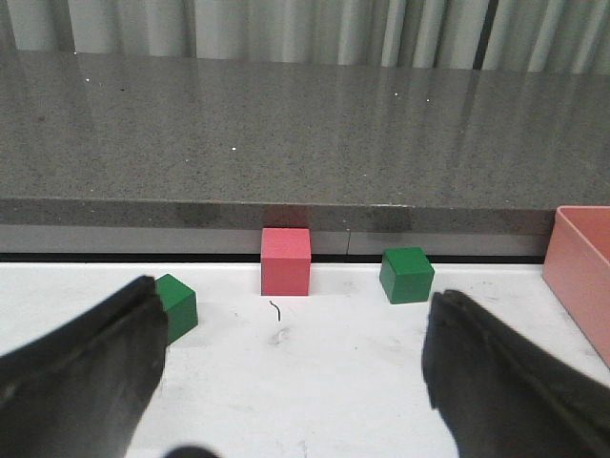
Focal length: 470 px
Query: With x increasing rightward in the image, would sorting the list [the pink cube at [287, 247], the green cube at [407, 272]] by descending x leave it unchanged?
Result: No.
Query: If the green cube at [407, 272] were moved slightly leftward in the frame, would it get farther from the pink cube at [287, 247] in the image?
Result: No.
